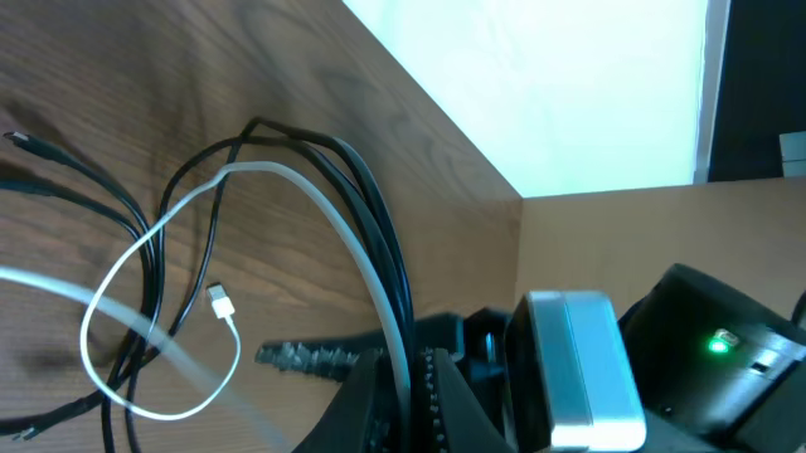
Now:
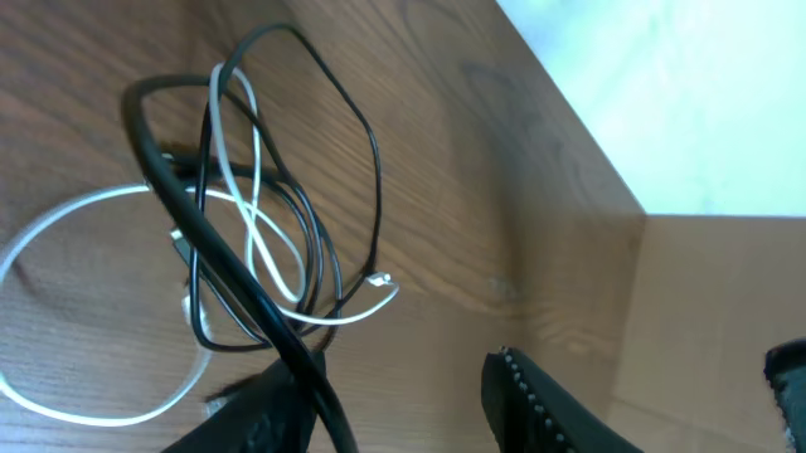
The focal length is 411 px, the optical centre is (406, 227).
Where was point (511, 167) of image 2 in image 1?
[383, 169]
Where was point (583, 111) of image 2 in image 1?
[449, 108]
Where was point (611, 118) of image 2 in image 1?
[474, 114]
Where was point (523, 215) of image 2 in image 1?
[400, 213]
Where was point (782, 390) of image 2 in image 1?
moved
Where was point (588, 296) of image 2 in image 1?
[475, 280]
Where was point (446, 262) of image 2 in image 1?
[323, 270]
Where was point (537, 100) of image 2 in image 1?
[401, 101]
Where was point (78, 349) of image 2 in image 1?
out of view
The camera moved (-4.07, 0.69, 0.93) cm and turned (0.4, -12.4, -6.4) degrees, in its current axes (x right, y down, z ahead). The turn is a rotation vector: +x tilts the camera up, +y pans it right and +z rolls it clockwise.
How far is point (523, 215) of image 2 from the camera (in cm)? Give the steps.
Same point in image 1: (400, 213)
Lens distortion: small
Without the rotation = (400, 213) rotated by (-0.4, 12.4, 6.4) degrees = (491, 220)
Parallax in x = 491 - 523 = -32 px
Pixels from centre = 491 - 406 = 85 px
Depth = (focal length * move right - pixels from centre * move ahead) / parallax = (411 * (-4.07) - 85 * 0.93) / (-32) = (-1672.77 - 79.05) / (-32) = -1751.82 / (-32) = 54.7 cm
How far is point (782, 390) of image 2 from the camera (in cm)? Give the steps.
Same point in image 1: it moved, so can't triangulate
Depth: about 14.2 cm
